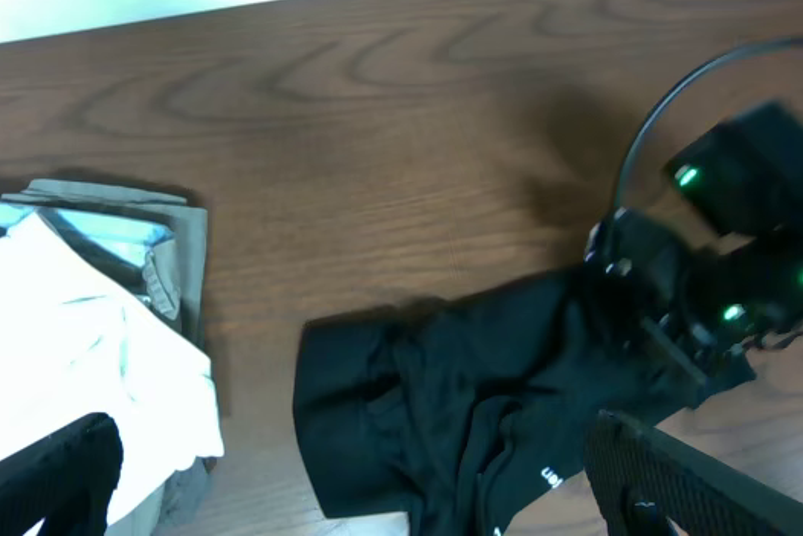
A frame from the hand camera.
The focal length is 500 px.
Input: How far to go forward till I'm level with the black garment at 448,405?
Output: ~0.270 m.
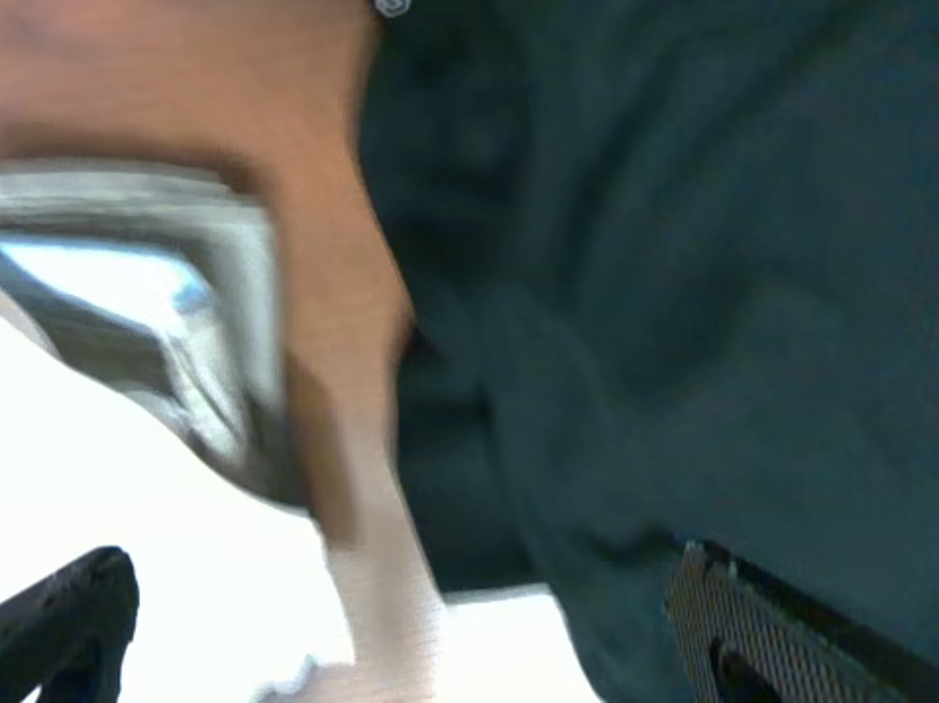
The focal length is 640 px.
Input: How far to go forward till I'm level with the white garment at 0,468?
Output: ~0.135 m.
